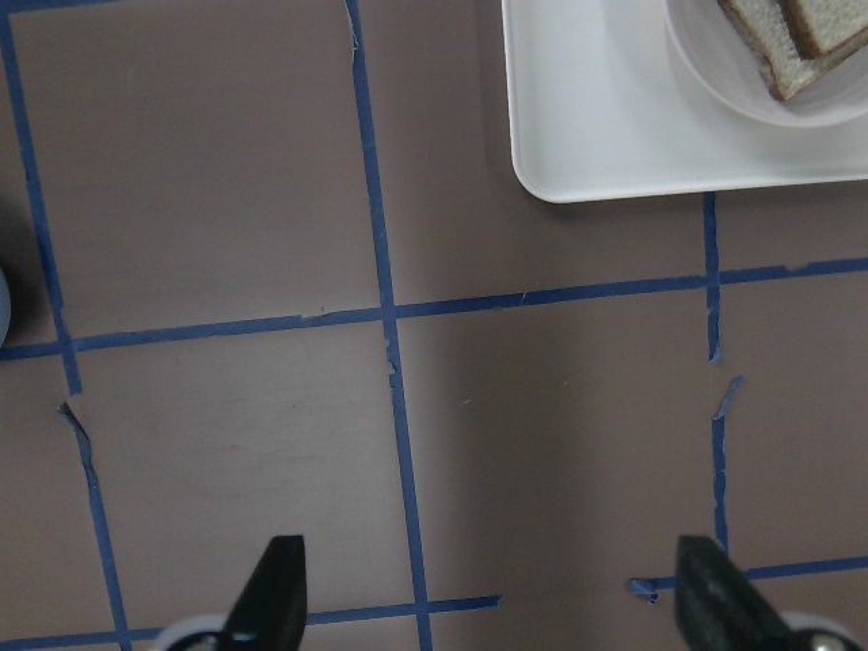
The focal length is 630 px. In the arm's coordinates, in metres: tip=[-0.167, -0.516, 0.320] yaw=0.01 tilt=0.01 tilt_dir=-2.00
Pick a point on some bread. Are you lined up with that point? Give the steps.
Bread: pixel (823, 26)
Where the gripper would land: (456, 355)
Gap right in the picture ≈ 0.241 m
Gap up in the picture ≈ 0.222 m
Picture right, in the arm's axes = (cos(yaw), sin(yaw)) = (cos(0.01), sin(0.01)) = (1.000, 0.010)
Picture up, in the arm's axes = (-sin(yaw), cos(yaw)) = (-0.010, 1.000)
Move = gap right × picture right + gap up × picture up = 0.241 × (1.000, 0.010) + 0.222 × (-0.010, 1.000) = (0.239, 0.224) m
Goal = tip + move = (-0.167, -0.516) + (0.239, 0.224) = (0.072, -0.292) m
Distance to move = √(0.239² + 0.224²) = 0.328 m
Lined up (within 0.02 m)? 0.328 ≥ 0.02, so no
